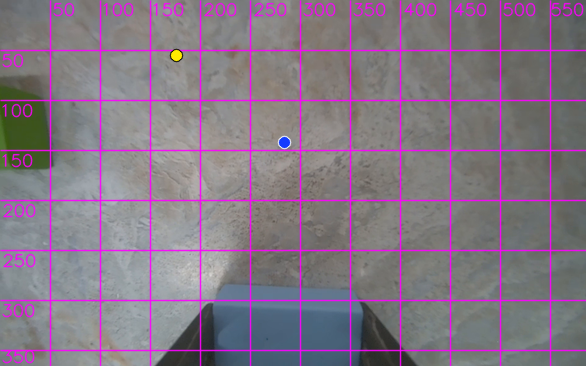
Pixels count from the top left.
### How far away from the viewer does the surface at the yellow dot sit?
0.087 meters.

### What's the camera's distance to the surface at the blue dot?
0.090 meters.

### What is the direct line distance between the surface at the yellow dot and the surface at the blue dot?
0.056 meters.

